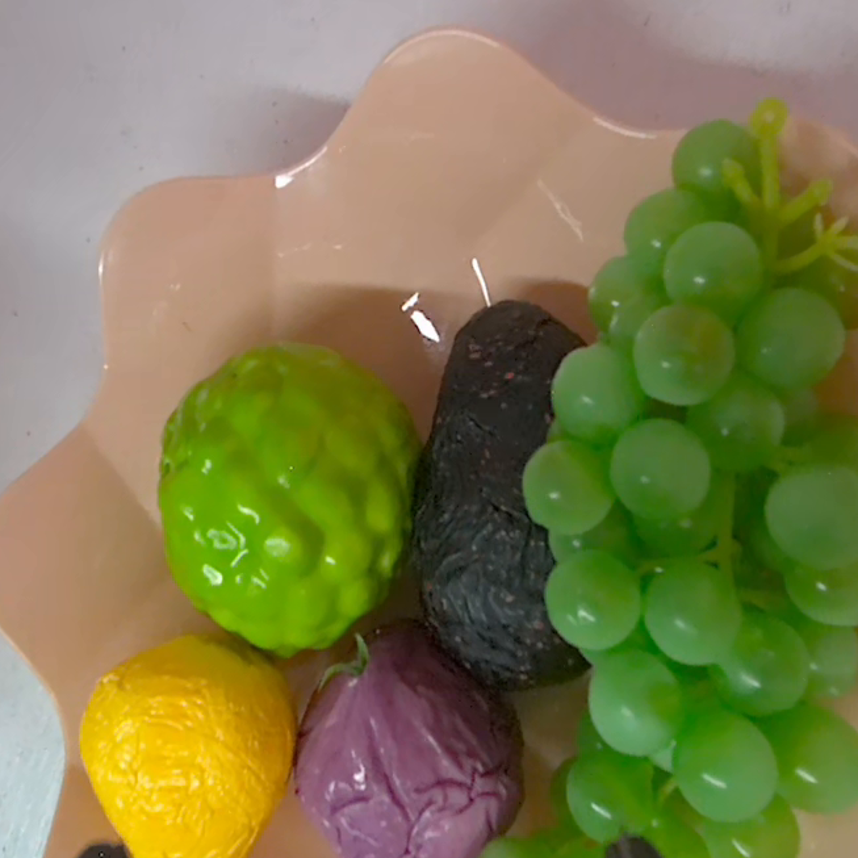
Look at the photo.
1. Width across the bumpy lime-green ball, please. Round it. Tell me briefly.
Best guess: 0.06 m.
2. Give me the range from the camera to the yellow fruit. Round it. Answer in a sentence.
The yellow fruit sits about 0.21 m away.
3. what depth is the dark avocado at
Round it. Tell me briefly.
Looks like 0.20 m.
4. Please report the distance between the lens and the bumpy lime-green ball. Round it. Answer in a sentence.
The bumpy lime-green ball sits about 0.21 m away.
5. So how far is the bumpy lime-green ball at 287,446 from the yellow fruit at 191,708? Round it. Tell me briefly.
About 0.06 m.
